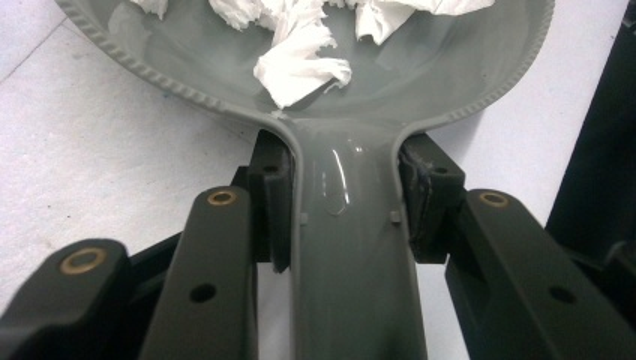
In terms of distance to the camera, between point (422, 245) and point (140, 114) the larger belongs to point (140, 114).
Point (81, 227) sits 10 cm from the camera.
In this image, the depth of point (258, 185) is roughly 8 cm.
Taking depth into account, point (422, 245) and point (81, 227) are 10 cm apart.
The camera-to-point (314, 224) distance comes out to 9 cm.
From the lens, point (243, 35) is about 11 cm away.
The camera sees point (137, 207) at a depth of 10 cm.
